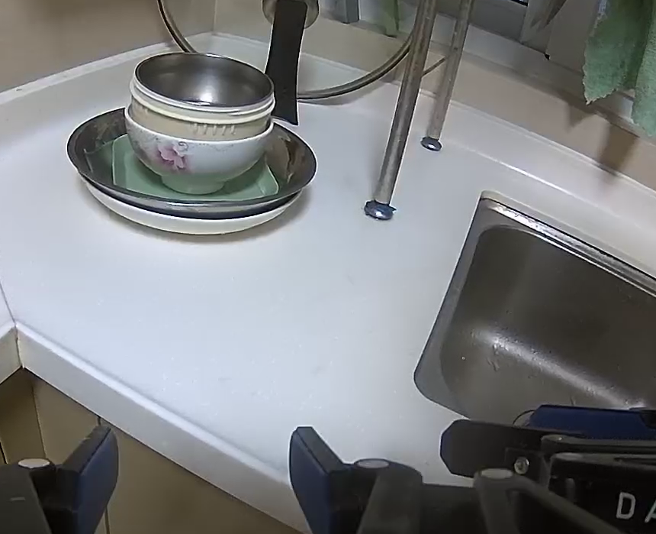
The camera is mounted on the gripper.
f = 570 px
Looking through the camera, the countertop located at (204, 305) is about 0.388 m away.
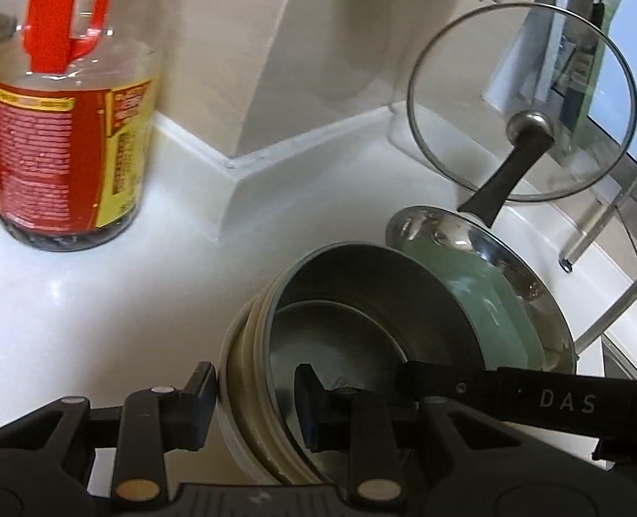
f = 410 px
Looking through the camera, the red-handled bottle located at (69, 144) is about 0.182 m away.
